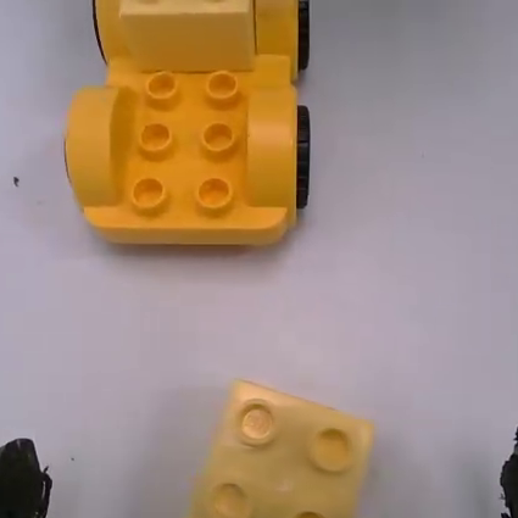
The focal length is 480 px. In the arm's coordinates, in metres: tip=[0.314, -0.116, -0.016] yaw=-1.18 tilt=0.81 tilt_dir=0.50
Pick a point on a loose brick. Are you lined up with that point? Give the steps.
Loose brick: pixel (282, 494)
Going straight down, the gripper lands at: (271, 469)
Offset right in the image ≈ 0.002 m
Offset up in the image ≈ -0.005 m
Image right, in the arm's axes = (cos(yaw), sin(yaw)) = (cos(-1.18), sin(-1.18)) = (0.381, -0.925)
Image up, in the arm's axes = (-sin(yaw), cos(yaw)) = (0.925, 0.381)
Move = offset right × image right + offset up × image up = 0.002 × (0.381, -0.925) + (-0.005) × (0.925, 0.381) = (-0.004, -0.004) m
New position = tip + move = (0.314, -0.116) + (-0.004, -0.004) = (0.310, -0.120) m
Distance to move = √((-0.004)² + (-0.004)²) = 0.006 m
Lined up (within 0.02 m)? 0.006 < 0.02, so yes
